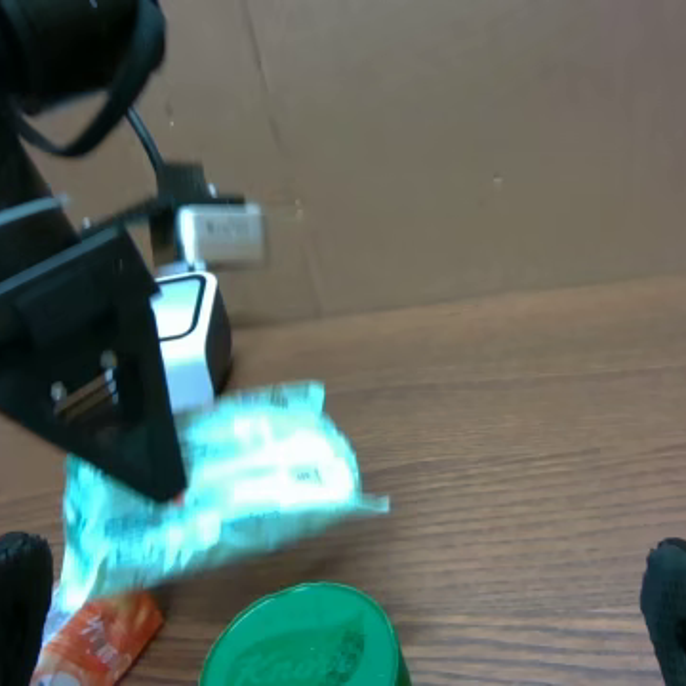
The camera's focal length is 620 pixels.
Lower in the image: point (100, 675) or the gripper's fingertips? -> point (100, 675)
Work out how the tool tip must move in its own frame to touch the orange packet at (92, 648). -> left by 12.0cm, then down by 17.7cm, then forward by 12.6cm
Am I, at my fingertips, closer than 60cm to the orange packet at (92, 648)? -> yes
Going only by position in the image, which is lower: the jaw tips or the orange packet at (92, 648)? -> the orange packet at (92, 648)
